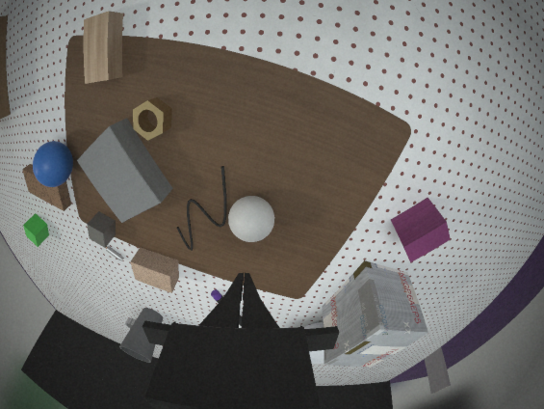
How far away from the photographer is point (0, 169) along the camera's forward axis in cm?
23.6

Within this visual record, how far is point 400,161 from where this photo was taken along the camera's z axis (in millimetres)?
192

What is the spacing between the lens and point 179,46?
150mm

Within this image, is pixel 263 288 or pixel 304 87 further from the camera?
pixel 263 288

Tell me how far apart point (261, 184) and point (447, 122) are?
0.627 ft

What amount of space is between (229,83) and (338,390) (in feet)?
3.008

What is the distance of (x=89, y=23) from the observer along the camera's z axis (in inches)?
4.43

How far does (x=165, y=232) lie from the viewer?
0.265 metres

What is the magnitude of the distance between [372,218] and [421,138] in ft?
0.316

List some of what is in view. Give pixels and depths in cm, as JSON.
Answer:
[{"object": "nut", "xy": [143, 120], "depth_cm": 18.0}, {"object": "cube", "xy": [101, 229], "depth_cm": 24.2}, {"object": "box", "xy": [124, 172], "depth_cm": 18.6}, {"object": "block", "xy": [421, 229], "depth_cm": 19.1}, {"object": "ball", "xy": [251, 219], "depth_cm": 19.3}]

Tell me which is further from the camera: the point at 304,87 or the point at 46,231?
the point at 46,231

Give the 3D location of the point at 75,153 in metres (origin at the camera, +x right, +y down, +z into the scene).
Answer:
(-0.243, -0.062, 0.211)

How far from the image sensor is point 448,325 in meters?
0.374

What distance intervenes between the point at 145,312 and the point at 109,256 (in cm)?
15.0

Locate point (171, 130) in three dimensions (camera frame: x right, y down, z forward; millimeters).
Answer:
(-92, -68, 193)

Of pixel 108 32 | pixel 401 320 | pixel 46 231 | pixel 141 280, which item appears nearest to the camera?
pixel 108 32

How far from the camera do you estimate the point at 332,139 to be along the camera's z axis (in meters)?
0.188

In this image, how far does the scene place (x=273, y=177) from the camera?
21.3 cm
